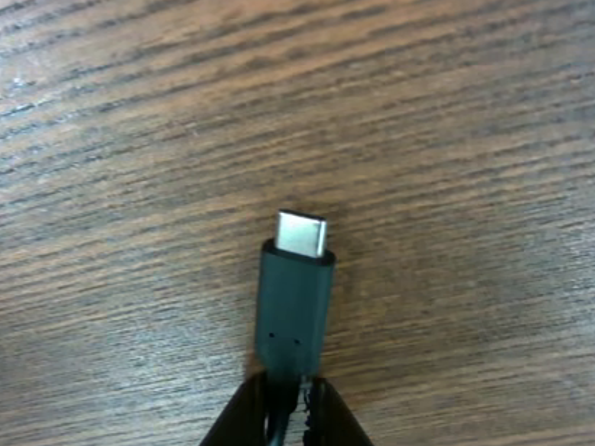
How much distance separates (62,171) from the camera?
0.248 feet

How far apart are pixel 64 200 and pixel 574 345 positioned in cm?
9.4

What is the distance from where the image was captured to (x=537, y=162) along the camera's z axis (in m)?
0.074

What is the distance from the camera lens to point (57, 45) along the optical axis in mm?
68

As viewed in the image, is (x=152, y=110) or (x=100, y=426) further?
(x=100, y=426)

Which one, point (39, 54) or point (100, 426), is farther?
point (100, 426)

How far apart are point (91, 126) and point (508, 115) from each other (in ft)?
0.209

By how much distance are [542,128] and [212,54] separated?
1.99 inches

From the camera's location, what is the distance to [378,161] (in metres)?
0.074

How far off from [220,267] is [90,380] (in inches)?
1.52

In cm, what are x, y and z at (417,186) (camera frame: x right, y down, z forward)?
(1.9, -0.6, 7.6)

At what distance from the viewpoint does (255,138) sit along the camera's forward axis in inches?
2.88

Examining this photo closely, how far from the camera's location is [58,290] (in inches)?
3.33

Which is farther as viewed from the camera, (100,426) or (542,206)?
(100,426)

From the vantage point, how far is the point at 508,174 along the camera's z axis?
7.4 centimetres

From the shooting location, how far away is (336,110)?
7.1 centimetres

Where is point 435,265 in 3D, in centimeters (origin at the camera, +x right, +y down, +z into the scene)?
(2.4, 0.7, 8.1)

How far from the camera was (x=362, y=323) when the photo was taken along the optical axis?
86 mm

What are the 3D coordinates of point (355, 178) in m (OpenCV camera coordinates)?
(0.009, -0.007, 0.075)

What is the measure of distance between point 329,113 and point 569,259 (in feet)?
0.157

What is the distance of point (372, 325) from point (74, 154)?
2.32 inches
